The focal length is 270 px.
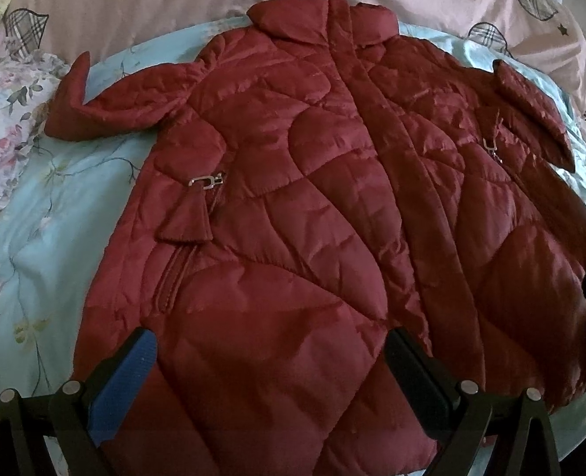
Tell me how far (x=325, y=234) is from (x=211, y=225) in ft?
0.269

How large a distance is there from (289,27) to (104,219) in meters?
0.407

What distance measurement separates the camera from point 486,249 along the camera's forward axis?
6.31 inches

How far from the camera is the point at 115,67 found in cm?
43.7

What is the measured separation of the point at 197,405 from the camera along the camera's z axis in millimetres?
113

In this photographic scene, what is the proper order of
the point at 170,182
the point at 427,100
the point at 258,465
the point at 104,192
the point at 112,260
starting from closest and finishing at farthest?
1. the point at 258,465
2. the point at 112,260
3. the point at 170,182
4. the point at 427,100
5. the point at 104,192

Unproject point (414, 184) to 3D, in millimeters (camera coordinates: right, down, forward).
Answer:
(96, -43, 196)

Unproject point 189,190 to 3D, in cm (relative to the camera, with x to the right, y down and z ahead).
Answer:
(-8.5, -4.0, 21.0)

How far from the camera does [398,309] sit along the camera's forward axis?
155 mm

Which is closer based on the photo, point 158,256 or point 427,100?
point 158,256

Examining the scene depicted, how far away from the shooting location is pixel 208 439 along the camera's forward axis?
0.105 m

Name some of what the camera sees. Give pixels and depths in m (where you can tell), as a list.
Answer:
- dark red quilted coat (305,209): 0.191 m
- light blue floral sheet (19,271)

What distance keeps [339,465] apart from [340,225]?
148 mm

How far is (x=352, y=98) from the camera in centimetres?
26.9

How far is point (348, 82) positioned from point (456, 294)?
0.267 m

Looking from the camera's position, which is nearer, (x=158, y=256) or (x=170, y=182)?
(x=158, y=256)

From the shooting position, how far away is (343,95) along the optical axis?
10.69 inches

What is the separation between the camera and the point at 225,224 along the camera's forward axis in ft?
0.623
